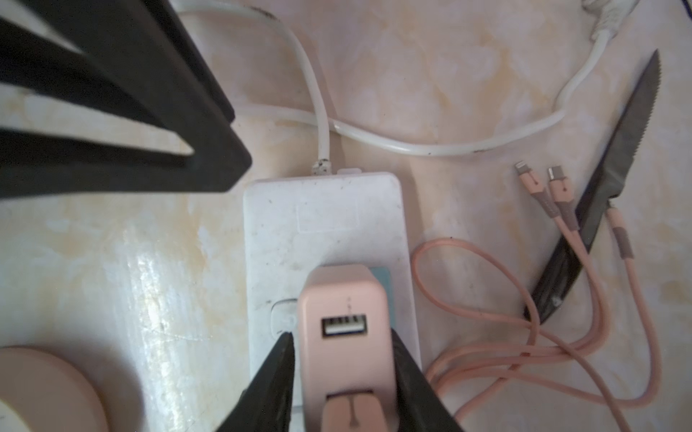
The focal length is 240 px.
> Which would be closer to the fingertips, the serrated knife or the peach-pink plug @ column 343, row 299? Answer in a sentence.
Checking the serrated knife against the peach-pink plug, the one nearer my gripper is the peach-pink plug.
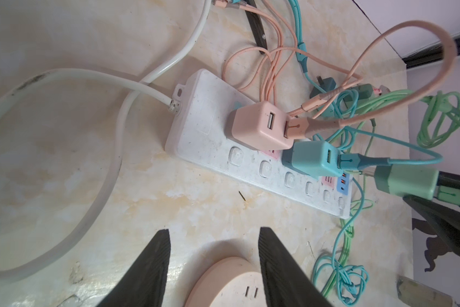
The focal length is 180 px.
> Which would be closer to the fingertips, the teal plug @ column 310, row 158 or the peach-pink plug @ column 257, row 127? Answer in a sentence.
Checking the teal plug @ column 310, row 158 against the peach-pink plug @ column 257, row 127, the one nearer my gripper is the peach-pink plug.
